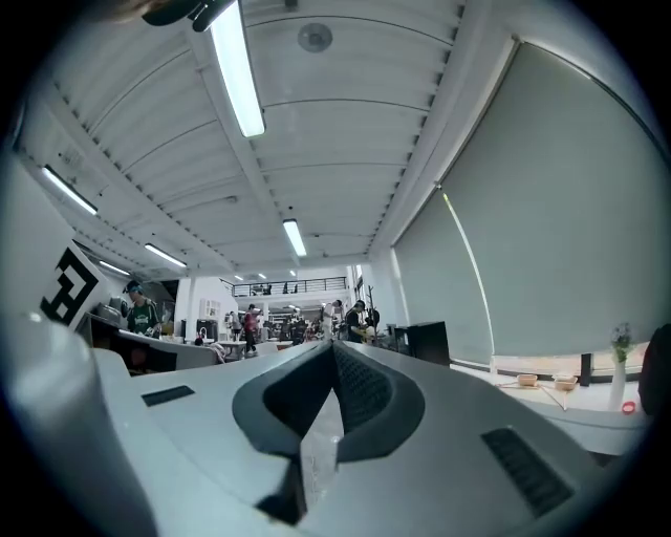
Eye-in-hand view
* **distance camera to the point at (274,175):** 166 centimetres.
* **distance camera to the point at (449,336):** 162 centimetres.
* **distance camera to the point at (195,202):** 171 centimetres.
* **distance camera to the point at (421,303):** 226 centimetres.
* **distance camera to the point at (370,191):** 211 centimetres.
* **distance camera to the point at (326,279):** 462 centimetres.
